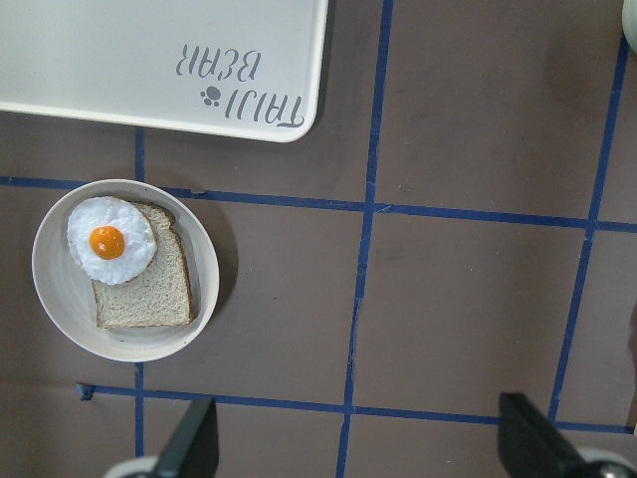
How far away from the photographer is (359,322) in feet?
1.70

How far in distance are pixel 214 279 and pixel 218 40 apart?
241mm

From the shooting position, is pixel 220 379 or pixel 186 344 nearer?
pixel 186 344

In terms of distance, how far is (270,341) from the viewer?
525mm

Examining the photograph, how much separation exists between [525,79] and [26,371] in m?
0.64

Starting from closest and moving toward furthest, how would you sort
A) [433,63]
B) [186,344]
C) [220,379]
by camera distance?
[433,63], [186,344], [220,379]

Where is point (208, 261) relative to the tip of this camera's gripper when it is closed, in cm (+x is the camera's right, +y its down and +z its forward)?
(-12.9, -3.4, 32.5)

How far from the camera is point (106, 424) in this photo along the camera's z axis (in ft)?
1.81

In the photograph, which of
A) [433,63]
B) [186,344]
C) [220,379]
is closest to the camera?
[433,63]

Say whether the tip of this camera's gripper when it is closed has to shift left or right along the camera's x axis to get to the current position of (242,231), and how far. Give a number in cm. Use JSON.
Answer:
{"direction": "left", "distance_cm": 9.6}

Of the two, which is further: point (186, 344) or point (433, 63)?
point (186, 344)

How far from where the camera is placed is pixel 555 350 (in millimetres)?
521

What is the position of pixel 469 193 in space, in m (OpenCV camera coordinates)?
(0.157, -0.048, 0.488)

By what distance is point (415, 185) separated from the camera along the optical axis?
0.49 m

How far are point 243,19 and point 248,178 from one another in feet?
0.51

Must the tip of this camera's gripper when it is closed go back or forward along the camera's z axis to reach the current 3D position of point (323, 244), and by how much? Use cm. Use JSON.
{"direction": "forward", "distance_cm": 34.2}

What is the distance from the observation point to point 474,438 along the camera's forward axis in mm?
546

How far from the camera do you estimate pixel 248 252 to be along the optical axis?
504mm

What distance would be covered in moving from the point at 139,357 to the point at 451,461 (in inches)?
15.08

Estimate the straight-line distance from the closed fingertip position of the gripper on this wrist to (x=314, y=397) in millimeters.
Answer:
401

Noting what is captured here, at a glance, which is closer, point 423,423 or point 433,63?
point 433,63

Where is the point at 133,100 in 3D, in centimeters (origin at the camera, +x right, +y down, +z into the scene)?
(-19.1, -14.2, 47.3)

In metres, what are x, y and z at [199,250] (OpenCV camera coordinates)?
(-0.128, 0.012, 0.490)

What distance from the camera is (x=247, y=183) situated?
49.0cm

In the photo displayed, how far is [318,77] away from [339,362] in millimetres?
311

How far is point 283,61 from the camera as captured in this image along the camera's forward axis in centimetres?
46.4

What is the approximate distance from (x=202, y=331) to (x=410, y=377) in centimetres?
24.3
